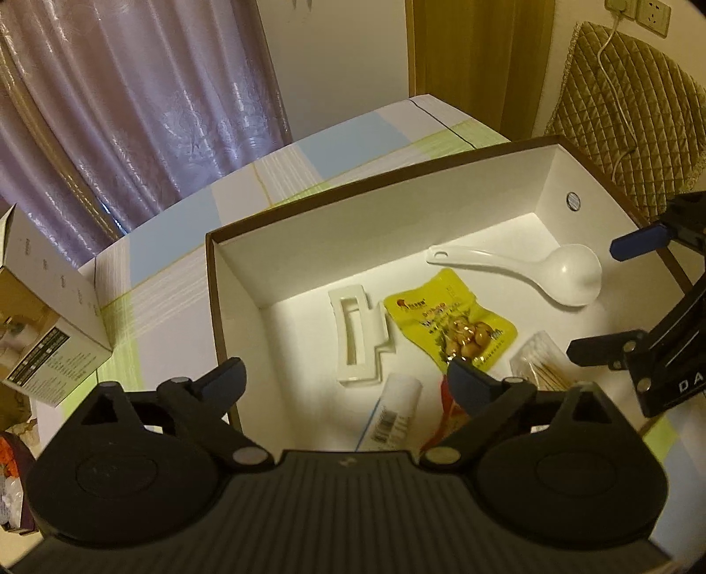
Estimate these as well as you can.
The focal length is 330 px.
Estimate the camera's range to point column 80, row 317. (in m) 0.28 m.
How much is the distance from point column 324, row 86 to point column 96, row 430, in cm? The distance is about 96 cm.
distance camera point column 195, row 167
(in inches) Somewhere near 49 in.
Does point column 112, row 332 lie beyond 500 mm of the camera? no
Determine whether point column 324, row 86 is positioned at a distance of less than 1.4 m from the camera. yes
